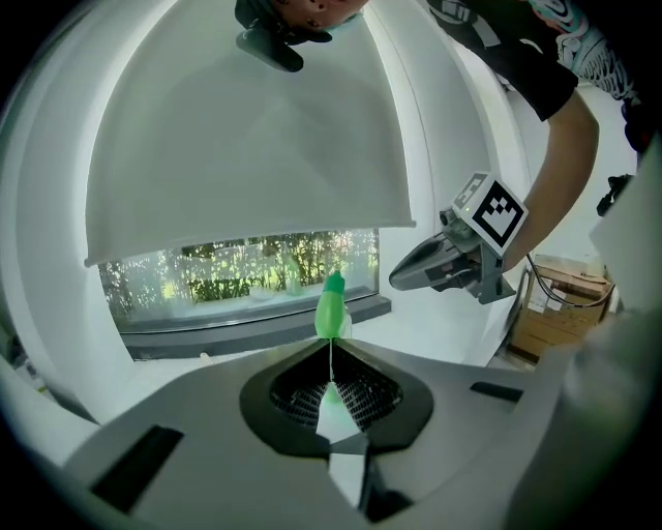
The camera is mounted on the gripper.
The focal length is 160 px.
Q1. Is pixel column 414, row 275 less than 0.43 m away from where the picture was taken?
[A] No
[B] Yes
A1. [B]

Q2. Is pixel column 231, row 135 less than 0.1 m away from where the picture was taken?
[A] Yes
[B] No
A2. [B]

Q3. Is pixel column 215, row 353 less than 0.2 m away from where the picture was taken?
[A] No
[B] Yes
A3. [A]

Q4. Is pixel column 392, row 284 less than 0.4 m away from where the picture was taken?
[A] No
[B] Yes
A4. [B]

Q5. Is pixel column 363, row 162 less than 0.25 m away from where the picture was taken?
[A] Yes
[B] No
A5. [B]

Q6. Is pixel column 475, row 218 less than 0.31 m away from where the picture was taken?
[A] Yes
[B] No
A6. [A]

